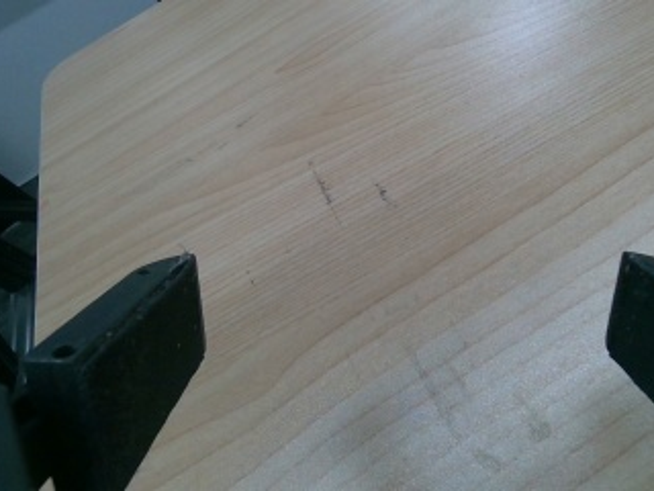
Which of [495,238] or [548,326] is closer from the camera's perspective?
[548,326]

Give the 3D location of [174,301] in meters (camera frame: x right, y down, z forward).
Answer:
(-0.029, 0.011, 0.088)

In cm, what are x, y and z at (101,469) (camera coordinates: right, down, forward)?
(-3.2, 3.2, 6.6)

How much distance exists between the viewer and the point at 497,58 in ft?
0.644

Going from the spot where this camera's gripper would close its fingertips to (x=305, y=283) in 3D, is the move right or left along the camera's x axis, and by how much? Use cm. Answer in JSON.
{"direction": "left", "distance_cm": 2.5}

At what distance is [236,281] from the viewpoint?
186 mm

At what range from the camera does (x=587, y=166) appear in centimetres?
15.2

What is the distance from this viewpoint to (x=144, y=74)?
310 mm

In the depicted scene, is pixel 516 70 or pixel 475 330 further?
pixel 516 70

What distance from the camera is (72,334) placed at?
69 mm

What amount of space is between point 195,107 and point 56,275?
0.386 ft

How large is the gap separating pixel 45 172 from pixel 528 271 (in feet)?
0.942

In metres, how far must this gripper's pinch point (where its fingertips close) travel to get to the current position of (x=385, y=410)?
0.050

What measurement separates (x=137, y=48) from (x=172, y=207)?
180 millimetres

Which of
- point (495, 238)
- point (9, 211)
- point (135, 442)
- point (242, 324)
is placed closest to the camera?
point (135, 442)

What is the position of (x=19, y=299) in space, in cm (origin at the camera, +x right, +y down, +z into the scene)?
(-78.0, 13.8, 117.5)

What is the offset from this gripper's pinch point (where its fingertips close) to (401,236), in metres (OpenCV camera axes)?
(0.011, -0.011, 0.054)

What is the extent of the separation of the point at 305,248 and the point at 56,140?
0.223 metres

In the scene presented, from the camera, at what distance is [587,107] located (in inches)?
6.49

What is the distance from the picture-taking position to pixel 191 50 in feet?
0.998

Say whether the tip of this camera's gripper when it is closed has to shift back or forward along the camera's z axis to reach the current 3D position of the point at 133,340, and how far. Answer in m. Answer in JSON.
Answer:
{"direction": "back", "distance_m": 0.039}

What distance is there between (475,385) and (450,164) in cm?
8.7

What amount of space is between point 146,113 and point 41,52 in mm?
1120

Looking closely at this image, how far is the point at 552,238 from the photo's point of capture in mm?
144

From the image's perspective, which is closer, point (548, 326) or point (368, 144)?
point (548, 326)

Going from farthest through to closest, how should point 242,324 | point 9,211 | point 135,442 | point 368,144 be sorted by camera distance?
point 9,211 → point 368,144 → point 242,324 → point 135,442

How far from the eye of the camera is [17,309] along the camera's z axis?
1155mm
